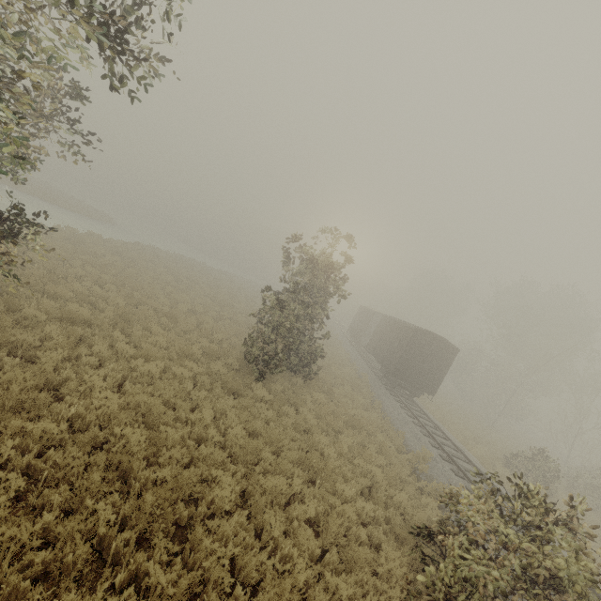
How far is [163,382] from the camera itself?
8.15 m

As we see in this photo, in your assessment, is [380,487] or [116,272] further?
[116,272]

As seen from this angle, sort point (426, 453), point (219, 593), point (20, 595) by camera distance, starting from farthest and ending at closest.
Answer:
1. point (426, 453)
2. point (219, 593)
3. point (20, 595)

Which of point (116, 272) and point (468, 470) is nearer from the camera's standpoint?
point (468, 470)

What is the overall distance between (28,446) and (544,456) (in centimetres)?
2232

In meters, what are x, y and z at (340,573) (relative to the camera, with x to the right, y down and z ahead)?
(0.75, 5.16, 5.68)

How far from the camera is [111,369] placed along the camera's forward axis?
8.20 m

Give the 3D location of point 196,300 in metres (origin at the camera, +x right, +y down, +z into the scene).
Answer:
(-6.99, 0.03, 20.23)

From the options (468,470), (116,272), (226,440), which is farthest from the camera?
(116,272)

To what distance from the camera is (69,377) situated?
7.08 meters

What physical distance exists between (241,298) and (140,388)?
913 inches

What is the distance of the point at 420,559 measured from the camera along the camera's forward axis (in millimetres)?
6320

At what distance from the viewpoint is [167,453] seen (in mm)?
5961

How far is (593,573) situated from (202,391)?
8822 mm

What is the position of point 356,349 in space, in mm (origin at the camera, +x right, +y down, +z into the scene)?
(6246, 5511, 33594)

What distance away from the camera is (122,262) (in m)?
20.1

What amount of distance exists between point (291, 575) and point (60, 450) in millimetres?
4595

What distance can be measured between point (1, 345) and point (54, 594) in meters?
5.82

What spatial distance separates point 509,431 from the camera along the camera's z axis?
104ft

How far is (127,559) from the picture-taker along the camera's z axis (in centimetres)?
409

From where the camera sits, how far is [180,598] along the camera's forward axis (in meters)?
4.13

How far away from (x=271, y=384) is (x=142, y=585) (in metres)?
8.11

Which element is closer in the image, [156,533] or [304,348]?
[156,533]
